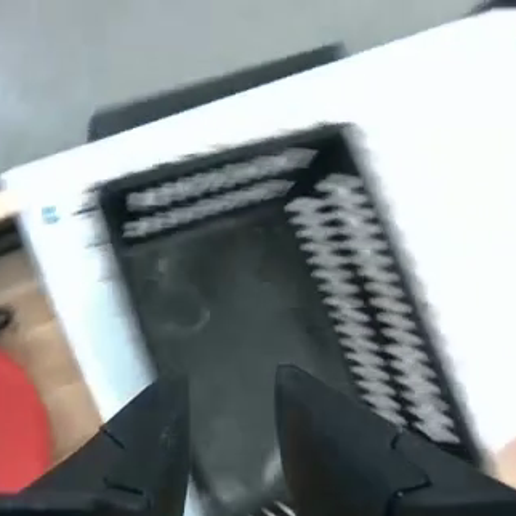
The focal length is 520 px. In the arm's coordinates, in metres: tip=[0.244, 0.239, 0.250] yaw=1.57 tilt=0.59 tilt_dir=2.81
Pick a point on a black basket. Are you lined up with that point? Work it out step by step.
Black basket: pixel (310, 287)
Spot straight below the gripper: (153, 394)
Offset right in the image: about 0.075 m
Offset up in the image: about 0.050 m
Image right, in the arm's axes = (cos(yaw), sin(yaw)) = (cos(1.57), sin(1.57)) = (0.001, 1.000)
Image up, in the arm's axes = (-sin(yaw), cos(yaw)) = (-1.000, 0.001)
Move = offset right * image right + offset up * image up = 0.075 * (0.001, 1.000) + 0.050 * (-1.000, 0.001) = (-0.050, 0.075) m
Goal = tip + move = (0.244, 0.239) + (-0.050, 0.075) = (0.194, 0.314) m
Distance to move = sqrt((-0.050)^2 + 0.075^2) = 0.090 m
Lined up (within 0.02 m)? 0.090 >= 0.02, so no
